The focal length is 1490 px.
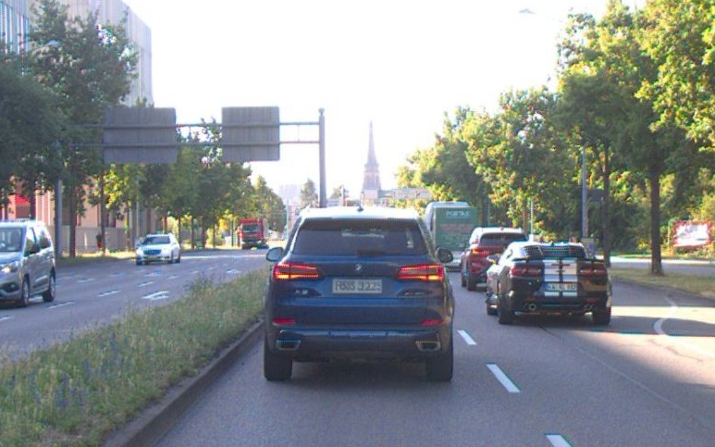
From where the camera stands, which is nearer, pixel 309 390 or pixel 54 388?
pixel 54 388

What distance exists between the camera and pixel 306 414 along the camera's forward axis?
12746mm

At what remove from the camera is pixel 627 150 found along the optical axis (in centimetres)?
4658

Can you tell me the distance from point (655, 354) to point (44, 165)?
198ft

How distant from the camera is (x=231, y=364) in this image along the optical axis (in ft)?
54.8

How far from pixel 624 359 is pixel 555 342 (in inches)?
101

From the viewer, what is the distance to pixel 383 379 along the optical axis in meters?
15.7

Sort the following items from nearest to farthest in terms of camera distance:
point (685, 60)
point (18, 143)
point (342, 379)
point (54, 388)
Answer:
point (54, 388) → point (342, 379) → point (685, 60) → point (18, 143)

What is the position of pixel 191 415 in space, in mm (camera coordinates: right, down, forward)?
(-1404, 1542, 12672)

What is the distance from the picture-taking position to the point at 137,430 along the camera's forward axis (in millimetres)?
10395

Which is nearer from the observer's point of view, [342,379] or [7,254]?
[342,379]

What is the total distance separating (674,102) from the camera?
36.0 meters

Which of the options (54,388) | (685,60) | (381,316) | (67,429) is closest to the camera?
(67,429)

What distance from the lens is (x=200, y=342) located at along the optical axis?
16.9 metres

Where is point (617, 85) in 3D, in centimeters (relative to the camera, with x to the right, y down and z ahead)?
(859, -435, 4908)

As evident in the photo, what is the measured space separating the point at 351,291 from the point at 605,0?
3499 centimetres

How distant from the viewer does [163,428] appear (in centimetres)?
1124

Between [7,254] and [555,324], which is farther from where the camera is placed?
[7,254]

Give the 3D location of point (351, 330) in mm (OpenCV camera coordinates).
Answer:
(-64, 978, 14257)

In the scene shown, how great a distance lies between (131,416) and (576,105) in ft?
125

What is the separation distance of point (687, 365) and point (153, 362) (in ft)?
21.7

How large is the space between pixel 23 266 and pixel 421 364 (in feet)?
61.2

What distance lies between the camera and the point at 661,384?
603 inches
